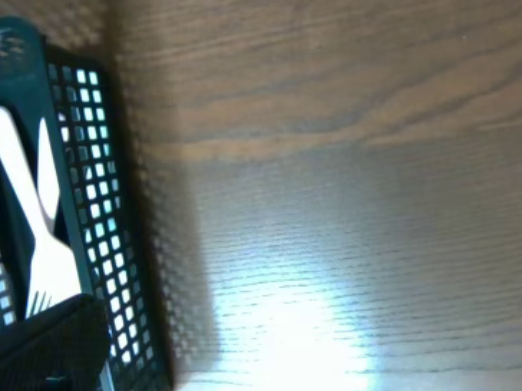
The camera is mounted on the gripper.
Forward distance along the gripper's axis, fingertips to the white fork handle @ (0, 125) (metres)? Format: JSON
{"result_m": 0.247}
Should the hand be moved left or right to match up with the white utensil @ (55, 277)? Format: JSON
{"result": "left"}
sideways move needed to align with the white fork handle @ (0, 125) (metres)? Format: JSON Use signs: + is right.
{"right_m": -0.233}
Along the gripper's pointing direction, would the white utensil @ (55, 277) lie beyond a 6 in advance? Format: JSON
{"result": true}
